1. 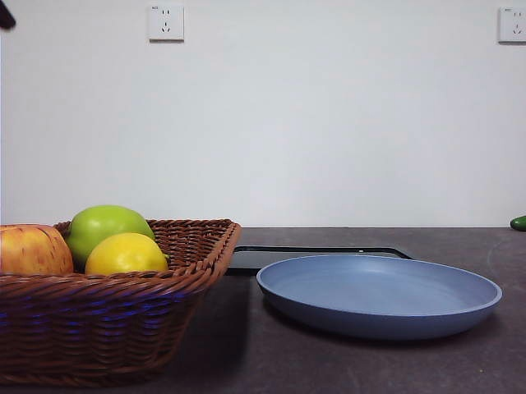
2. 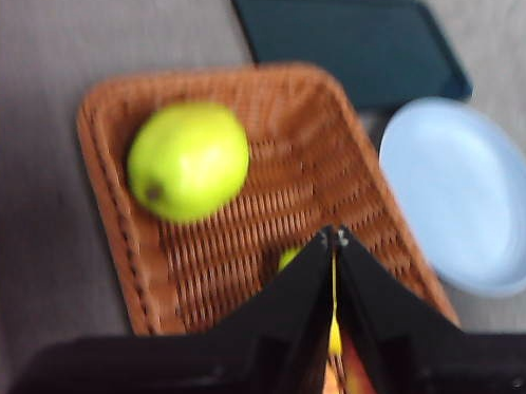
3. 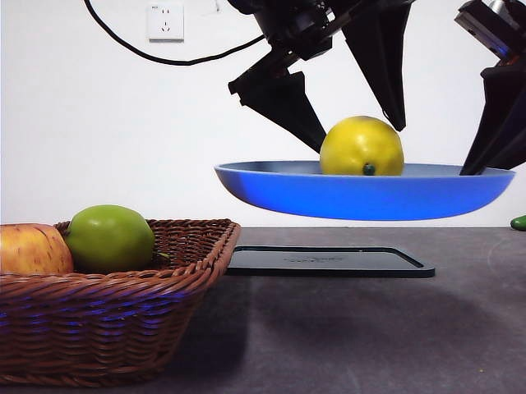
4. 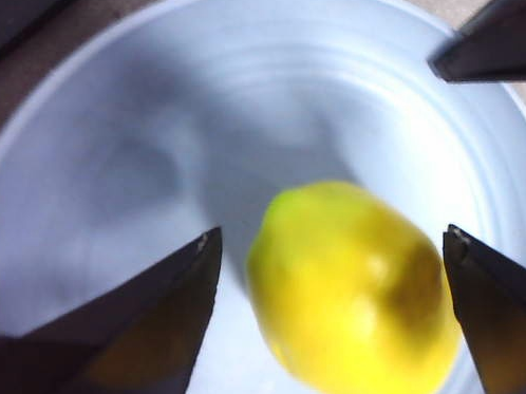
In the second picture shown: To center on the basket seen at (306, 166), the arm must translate left.
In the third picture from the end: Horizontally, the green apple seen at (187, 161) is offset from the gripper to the left.
